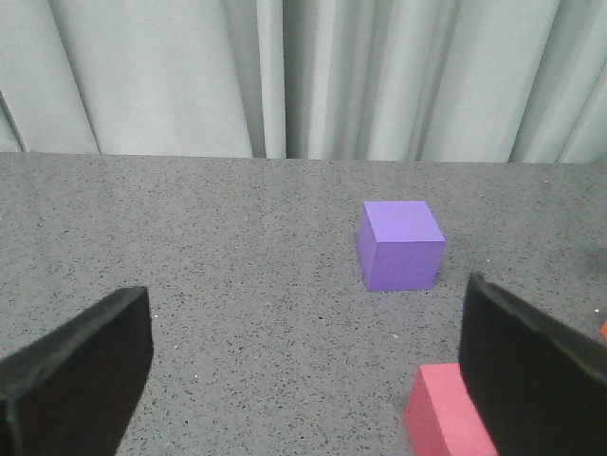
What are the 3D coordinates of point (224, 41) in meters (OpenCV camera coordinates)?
(-0.092, -0.191, 0.539)

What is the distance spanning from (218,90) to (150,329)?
498 millimetres

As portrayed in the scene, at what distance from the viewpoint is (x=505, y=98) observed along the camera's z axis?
0.587 meters

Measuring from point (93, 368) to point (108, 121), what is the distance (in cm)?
56.8

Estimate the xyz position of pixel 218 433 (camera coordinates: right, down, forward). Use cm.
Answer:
(-5.8, 15.3, 31.7)

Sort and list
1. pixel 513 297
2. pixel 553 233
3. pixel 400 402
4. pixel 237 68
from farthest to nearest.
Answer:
1. pixel 237 68
2. pixel 553 233
3. pixel 400 402
4. pixel 513 297

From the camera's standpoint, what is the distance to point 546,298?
43.4 cm

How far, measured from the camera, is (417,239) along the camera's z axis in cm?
39.8

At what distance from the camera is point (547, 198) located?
573 mm

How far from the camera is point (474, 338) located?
0.096 meters

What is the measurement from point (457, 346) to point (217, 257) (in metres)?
0.232

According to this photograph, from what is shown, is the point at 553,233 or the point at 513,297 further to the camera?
the point at 553,233

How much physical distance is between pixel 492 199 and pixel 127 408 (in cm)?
54.4

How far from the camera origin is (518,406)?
8.2 cm

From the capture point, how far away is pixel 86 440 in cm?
7.4

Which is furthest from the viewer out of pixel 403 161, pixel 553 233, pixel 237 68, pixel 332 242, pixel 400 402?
pixel 403 161

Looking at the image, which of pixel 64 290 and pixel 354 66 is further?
pixel 354 66

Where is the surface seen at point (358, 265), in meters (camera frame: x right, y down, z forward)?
(0.054, 0.057, 0.456)

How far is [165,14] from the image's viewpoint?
51.4cm

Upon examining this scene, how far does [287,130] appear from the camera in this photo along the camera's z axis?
635 mm

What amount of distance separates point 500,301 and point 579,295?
16.51 inches

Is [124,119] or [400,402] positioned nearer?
[400,402]

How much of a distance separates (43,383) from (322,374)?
314 mm
